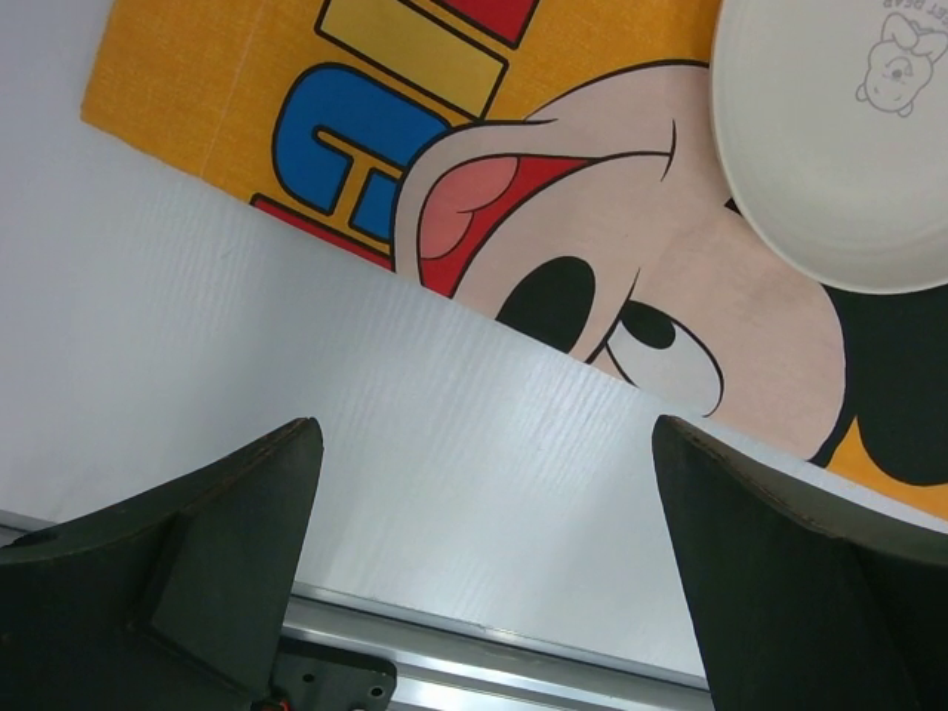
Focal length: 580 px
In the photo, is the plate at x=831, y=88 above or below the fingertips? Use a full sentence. The plate at x=831, y=88 appears above the fingertips in the photo.
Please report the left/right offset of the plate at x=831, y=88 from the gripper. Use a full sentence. The lateral move that lines the hand up with the plate at x=831, y=88 is 5.9 in right.
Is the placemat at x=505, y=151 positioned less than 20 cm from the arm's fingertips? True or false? True
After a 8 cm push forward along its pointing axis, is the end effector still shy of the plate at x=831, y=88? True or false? True
